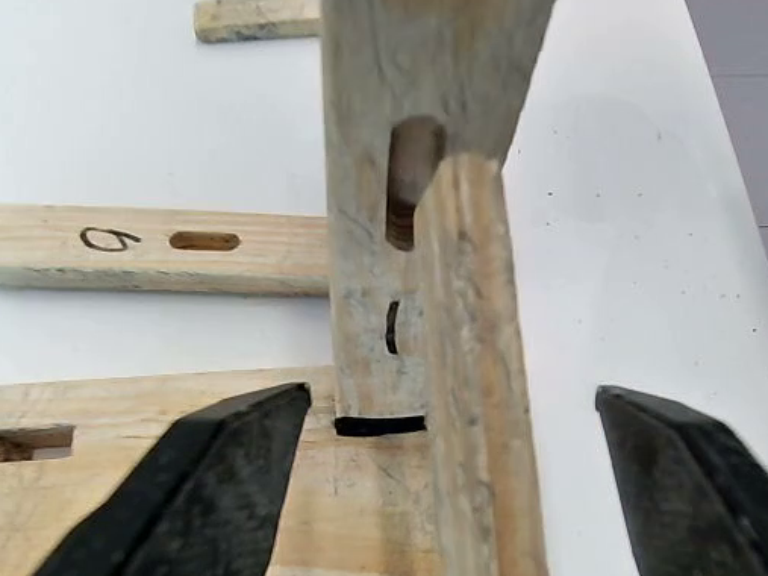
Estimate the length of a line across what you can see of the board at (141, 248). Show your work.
Real span ≈ 3.6 cm
Endpoints: (140, 290), (142, 210)
Span in the image = √((142 - 140)² + (290 - 210)²) = 80 px
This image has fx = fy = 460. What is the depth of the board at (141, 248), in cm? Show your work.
Distance from the camera = focal length · real span / span in the image = 460 · 3.6 / 80 = 20.7 cm
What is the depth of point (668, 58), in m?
0.307
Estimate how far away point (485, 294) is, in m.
0.068
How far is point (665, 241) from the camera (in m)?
0.261
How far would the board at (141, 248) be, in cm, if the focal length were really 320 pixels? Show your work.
Distance from the camera = focal length · real span / span in the image = 320 · 3.6 / 80 = 14.4 cm
